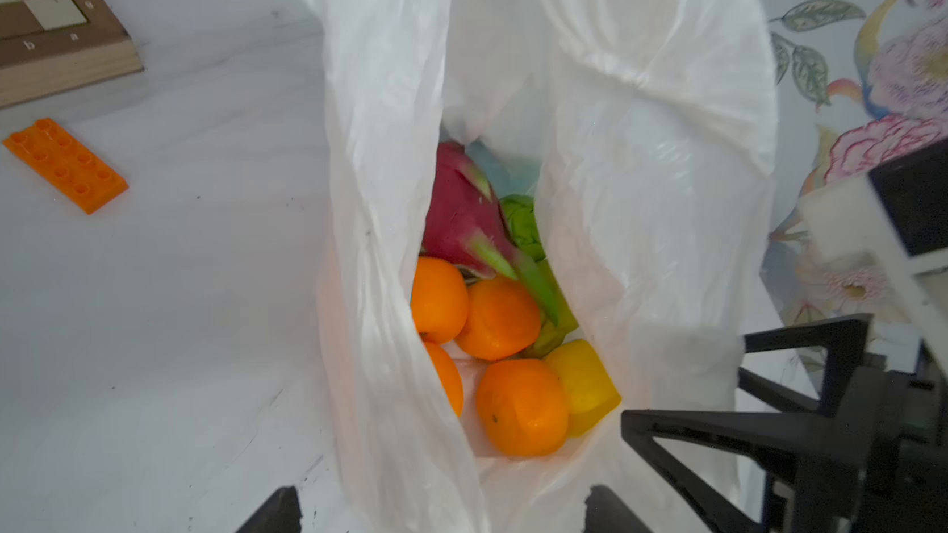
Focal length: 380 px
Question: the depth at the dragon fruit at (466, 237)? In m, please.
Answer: 0.291 meters

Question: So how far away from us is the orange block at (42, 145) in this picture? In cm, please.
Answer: 26.0 centimeters

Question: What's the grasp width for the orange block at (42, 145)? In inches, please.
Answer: 1.3 inches

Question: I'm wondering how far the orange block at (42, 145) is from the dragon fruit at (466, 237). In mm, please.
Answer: 297 millimeters

